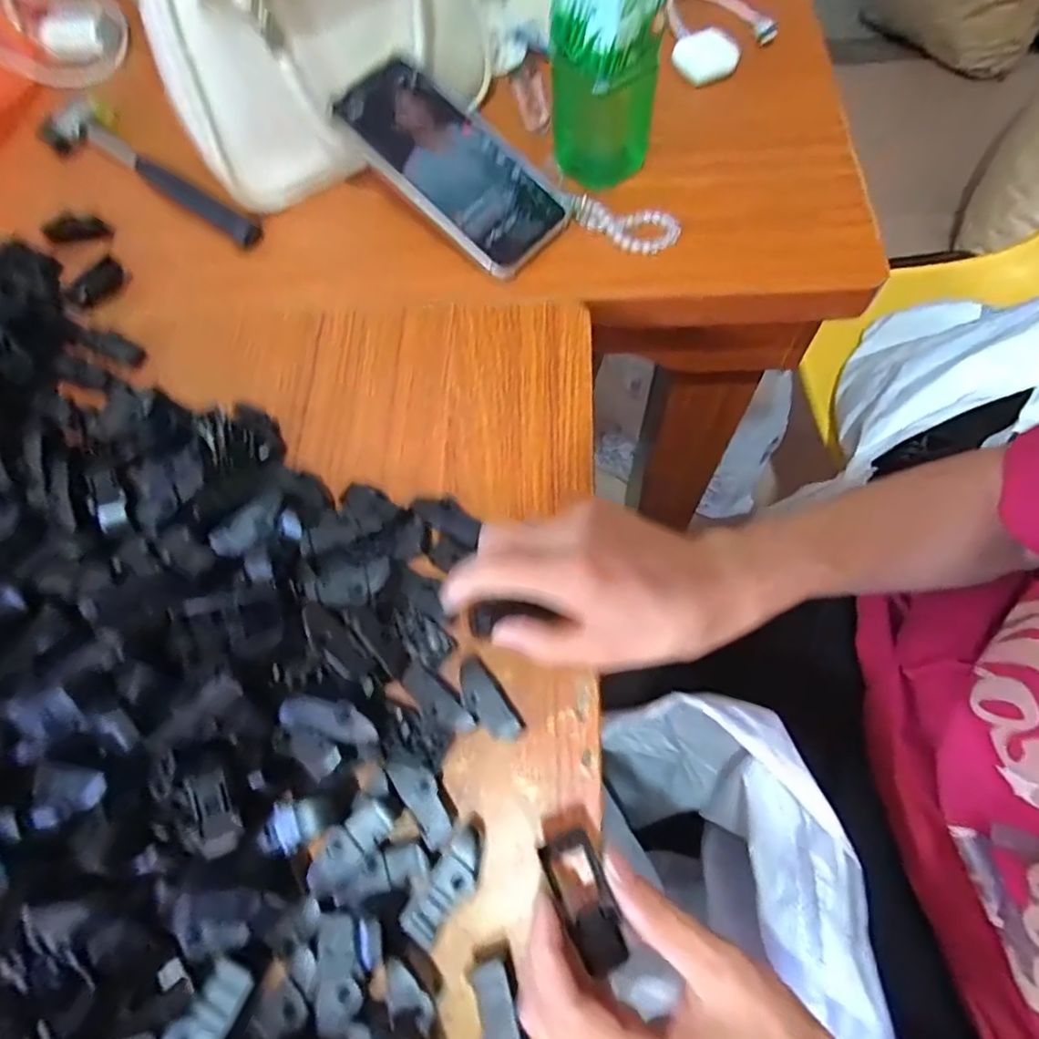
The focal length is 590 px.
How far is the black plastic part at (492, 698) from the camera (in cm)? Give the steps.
Edges: (463, 660), (514, 740)
True size across the line of sight: about 4.9 cm
Size in the image = sqrt((514 - 463)^2 + (740 - 660)^2) = 95 px
Depth = focal length * true size / size in the image = 590 * 4.9 / 95 = 30.4 cm
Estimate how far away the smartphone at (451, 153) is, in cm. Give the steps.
Edges: (358, 80), (541, 249)
True size across the line of sight: about 17.6 cm
Size in the image = sqrt((541 - 358)^2 + (249 - 80)^2) = 249 px
Depth = focal length * true size / size in the image = 590 * 17.6 / 249 = 41.7 cm
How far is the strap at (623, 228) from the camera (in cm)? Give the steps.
Edges: (571, 212), (680, 235)
True size across the line of sight: about 8.0 cm
Size in the image = sqrt((680 - 571)^2 + (235 - 212)^2) = 111 px
Depth = focal length * true size / size in the image = 590 * 8.0 / 111 = 42.5 cm
